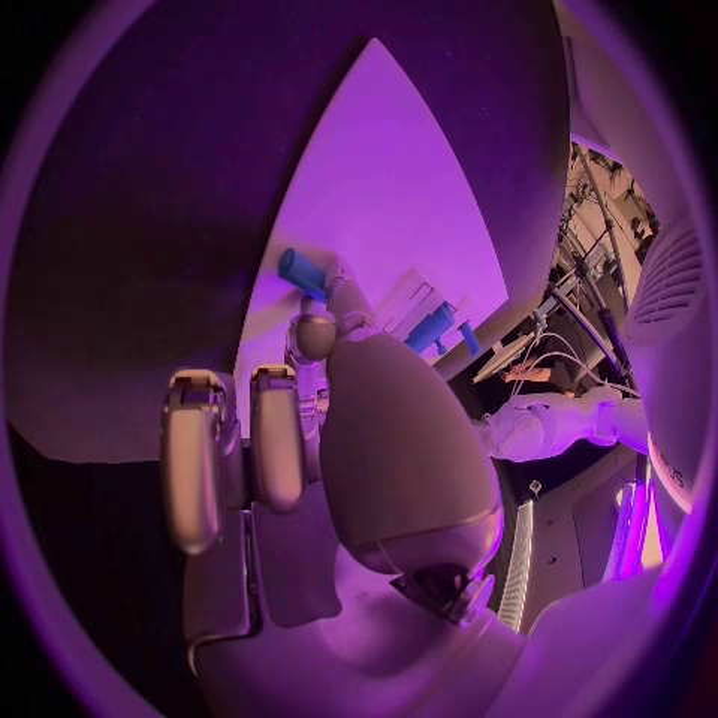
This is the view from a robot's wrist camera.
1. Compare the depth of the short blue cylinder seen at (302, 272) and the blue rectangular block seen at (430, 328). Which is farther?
The blue rectangular block
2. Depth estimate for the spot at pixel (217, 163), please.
About 2.3 inches
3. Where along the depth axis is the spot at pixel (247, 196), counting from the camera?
About 2.9 inches
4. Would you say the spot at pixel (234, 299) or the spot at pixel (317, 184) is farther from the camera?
The spot at pixel (234, 299)
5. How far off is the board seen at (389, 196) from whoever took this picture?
About 3.9 inches
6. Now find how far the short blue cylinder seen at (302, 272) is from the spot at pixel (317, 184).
About 1.5 inches
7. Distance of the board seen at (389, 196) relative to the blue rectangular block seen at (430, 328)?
About 4.6 inches
